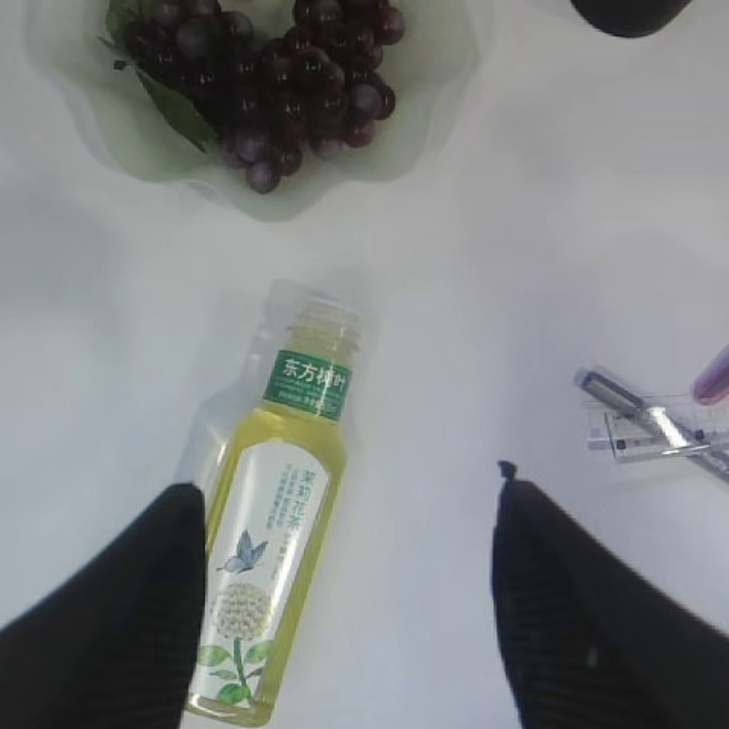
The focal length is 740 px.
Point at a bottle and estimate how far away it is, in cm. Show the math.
Pixel: (281, 474)
Opposite edges: (214, 493), (325, 526)
Span in pixels = √((325 − 214)² + (526 − 493)²) = 116 px
Real span ≈ 5.5 cm
Distance = focal length × real span / span in pixels = 740 × 5.5 / 116 = 35.1 cm
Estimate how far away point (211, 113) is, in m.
0.38
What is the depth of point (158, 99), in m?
0.39
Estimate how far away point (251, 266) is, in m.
0.42
